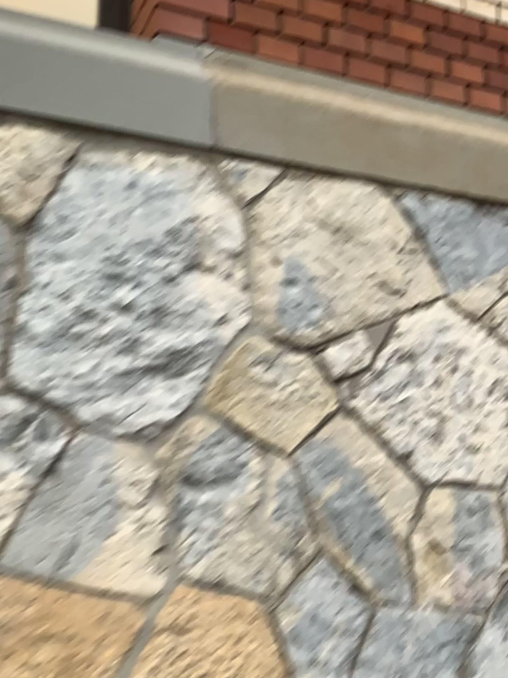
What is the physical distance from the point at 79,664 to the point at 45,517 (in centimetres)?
27

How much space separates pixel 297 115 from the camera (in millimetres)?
1904

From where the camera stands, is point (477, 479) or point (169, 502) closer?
point (169, 502)

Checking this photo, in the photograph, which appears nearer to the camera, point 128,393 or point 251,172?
point 128,393

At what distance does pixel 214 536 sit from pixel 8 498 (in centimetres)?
41

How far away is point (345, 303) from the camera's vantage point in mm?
1854

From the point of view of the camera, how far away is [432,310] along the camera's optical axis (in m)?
1.96

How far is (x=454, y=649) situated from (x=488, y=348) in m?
0.73

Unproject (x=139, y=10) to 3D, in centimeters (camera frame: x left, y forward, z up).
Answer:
(27, 194, 78)

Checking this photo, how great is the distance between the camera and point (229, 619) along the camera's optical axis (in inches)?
63.3

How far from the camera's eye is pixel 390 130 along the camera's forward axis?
2003mm

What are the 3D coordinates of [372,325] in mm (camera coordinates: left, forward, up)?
(-277, 1873, 30)

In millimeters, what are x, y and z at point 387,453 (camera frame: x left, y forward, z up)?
(-307, 1834, -264)

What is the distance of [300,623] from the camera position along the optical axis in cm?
167

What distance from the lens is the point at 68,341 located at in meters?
1.58

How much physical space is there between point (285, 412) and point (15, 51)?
3.04ft

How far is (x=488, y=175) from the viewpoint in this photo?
6.92 feet

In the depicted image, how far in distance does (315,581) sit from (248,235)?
30.1 inches

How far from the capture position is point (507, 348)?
2.04 meters

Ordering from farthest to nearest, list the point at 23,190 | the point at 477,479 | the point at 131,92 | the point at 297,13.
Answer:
the point at 297,13, the point at 477,479, the point at 131,92, the point at 23,190

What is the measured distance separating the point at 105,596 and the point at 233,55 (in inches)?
51.5

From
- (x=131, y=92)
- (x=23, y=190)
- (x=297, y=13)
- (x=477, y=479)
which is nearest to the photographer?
(x=23, y=190)
